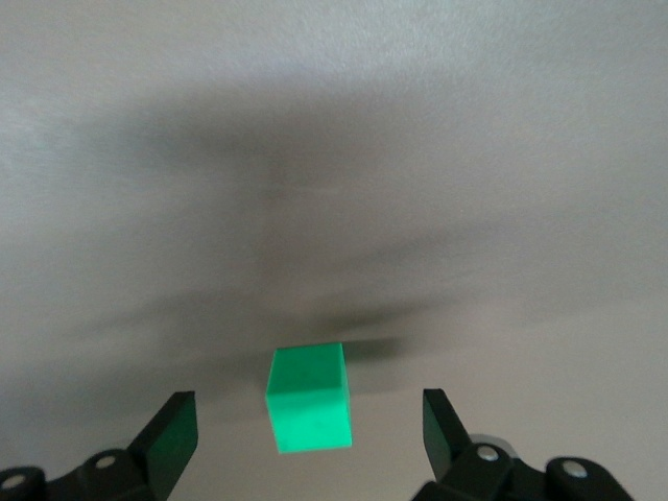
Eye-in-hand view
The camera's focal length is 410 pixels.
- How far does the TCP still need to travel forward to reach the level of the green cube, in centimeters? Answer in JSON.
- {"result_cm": 1.4}
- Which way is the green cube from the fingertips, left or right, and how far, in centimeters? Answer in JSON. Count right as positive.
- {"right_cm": -0.2}
